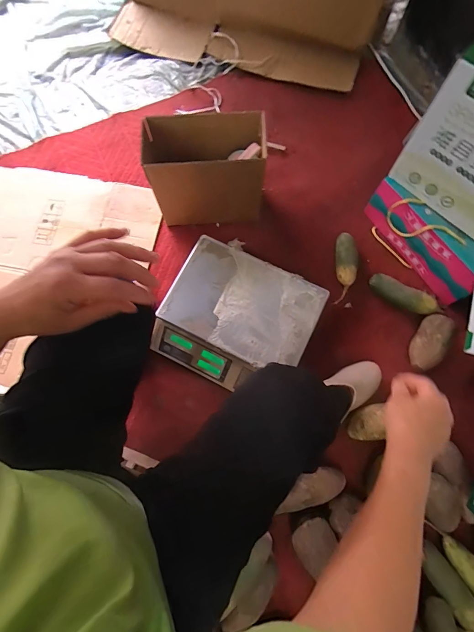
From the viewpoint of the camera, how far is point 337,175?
902mm

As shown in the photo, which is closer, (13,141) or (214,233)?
(214,233)

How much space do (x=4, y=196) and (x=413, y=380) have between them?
1.154m

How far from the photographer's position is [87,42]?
117.0 centimetres

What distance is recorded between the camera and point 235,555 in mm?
386

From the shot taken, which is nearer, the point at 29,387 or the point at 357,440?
the point at 29,387

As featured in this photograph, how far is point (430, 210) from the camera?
0.732 metres

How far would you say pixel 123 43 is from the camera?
111.0 cm

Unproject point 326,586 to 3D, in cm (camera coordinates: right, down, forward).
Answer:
(7.7, 23.2, 26.6)

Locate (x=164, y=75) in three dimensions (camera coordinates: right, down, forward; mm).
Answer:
(-248, -820, 1055)

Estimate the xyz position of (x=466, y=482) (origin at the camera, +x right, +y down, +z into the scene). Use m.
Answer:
(0.476, 0.347, 0.644)

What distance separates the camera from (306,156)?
95.8 cm

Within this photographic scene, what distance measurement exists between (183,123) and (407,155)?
50.1 centimetres

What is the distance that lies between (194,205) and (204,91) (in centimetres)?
47.8

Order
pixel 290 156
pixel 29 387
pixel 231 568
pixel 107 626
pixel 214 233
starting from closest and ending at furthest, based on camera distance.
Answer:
pixel 107 626
pixel 231 568
pixel 29 387
pixel 214 233
pixel 290 156

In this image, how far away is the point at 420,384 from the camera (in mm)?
399

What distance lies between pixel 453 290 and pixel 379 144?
0.449 meters

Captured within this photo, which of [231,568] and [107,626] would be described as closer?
[107,626]

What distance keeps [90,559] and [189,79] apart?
126.4 centimetres

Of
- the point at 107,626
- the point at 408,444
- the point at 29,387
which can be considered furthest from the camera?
the point at 29,387

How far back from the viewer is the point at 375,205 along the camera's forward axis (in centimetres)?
82.4

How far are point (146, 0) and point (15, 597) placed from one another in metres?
1.540

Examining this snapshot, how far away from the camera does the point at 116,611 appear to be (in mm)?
208
